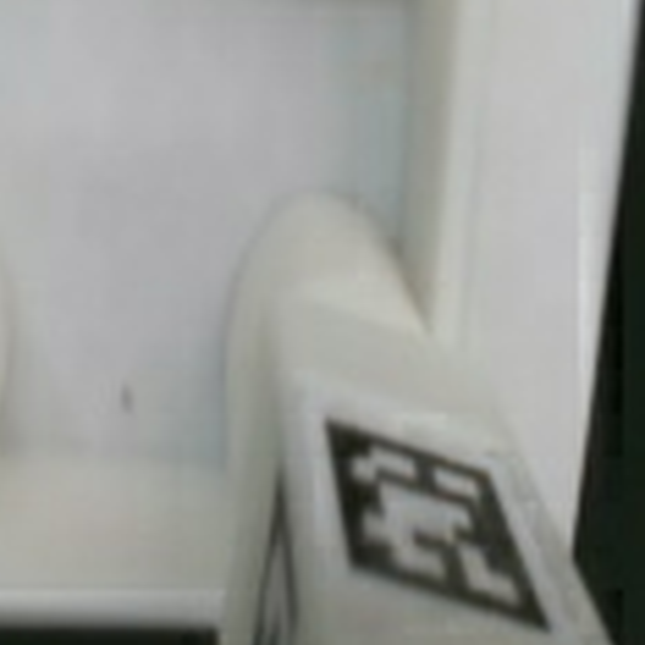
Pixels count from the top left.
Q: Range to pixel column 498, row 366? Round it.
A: 13 centimeters
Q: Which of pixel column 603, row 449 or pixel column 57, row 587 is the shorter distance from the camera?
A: pixel column 57, row 587
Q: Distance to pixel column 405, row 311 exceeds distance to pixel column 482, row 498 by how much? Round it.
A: 3 centimeters
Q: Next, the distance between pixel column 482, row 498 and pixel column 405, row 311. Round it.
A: 3 centimeters
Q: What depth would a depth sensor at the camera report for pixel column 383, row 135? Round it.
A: 14 centimeters
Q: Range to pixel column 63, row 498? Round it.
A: 14 centimeters
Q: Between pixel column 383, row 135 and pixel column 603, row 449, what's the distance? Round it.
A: 6 centimeters
